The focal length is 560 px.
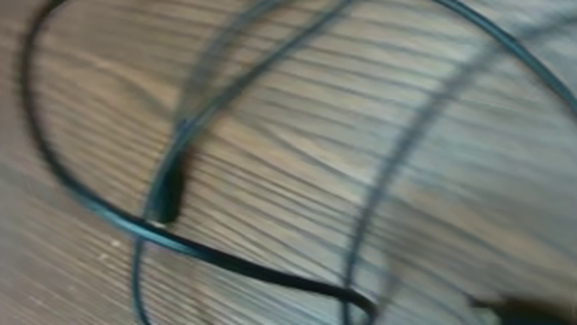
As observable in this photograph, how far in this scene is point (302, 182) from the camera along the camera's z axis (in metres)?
0.24

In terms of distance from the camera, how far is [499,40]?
0.21m

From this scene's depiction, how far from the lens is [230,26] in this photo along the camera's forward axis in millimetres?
255

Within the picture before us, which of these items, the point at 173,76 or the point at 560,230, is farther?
the point at 173,76

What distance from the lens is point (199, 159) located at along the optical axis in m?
0.26

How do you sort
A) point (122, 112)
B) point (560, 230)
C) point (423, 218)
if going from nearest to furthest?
point (560, 230), point (423, 218), point (122, 112)

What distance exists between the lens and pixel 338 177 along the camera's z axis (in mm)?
239

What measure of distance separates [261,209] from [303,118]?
1.80 inches

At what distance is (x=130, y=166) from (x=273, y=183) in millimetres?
75

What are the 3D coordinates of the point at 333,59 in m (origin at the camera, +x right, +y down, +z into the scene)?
(0.020, -0.044, 0.237)

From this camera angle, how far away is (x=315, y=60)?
0.24 meters

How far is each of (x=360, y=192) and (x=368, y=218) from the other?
0.038 ft

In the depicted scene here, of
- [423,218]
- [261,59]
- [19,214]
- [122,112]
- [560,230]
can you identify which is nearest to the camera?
[560,230]

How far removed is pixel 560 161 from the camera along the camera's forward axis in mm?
204

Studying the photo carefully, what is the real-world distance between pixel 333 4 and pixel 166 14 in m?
0.08

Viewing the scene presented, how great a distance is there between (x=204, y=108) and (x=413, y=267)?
0.12 meters

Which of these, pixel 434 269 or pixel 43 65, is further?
pixel 43 65

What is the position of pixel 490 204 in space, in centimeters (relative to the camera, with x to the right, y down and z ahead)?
(8.1, 1.7, 21.5)

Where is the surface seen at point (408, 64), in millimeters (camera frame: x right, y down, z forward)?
(49, -40, 225)

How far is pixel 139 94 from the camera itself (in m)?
0.28

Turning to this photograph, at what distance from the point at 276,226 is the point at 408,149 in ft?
0.23

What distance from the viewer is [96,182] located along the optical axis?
0.944 feet

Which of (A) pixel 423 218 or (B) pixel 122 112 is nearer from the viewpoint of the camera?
(A) pixel 423 218
